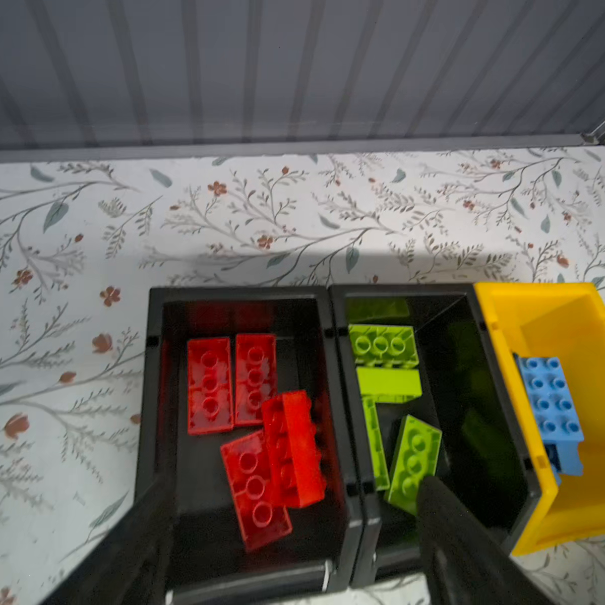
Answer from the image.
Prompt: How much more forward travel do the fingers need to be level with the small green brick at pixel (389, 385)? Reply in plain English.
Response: About 0.148 metres, forward only.

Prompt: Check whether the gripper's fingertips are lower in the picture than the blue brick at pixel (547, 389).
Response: Yes.

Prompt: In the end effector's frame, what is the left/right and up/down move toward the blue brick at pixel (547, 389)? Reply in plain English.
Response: It's 0.207 metres right and 0.096 metres down in the gripper's frame.

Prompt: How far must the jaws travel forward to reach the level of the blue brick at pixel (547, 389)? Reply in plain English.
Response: About 0.153 metres, forward only.

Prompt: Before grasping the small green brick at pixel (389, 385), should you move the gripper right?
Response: Yes.

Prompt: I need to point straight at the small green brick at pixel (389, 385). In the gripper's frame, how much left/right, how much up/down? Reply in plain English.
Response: Go 0.076 metres right and 0.088 metres down.

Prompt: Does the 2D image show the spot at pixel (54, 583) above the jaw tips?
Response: No.

